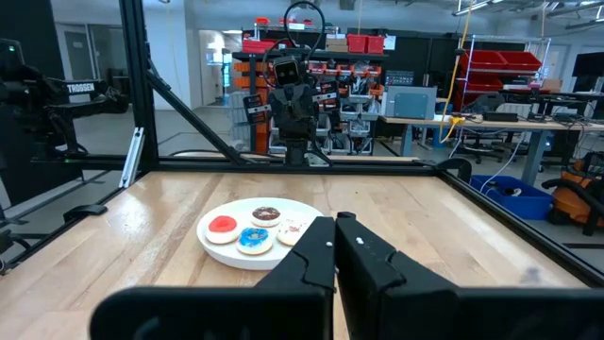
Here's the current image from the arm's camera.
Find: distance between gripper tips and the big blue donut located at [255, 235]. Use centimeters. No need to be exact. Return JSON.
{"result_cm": 34}
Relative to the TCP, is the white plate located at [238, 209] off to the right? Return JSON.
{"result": false}
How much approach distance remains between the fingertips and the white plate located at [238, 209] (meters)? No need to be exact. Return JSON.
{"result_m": 0.37}
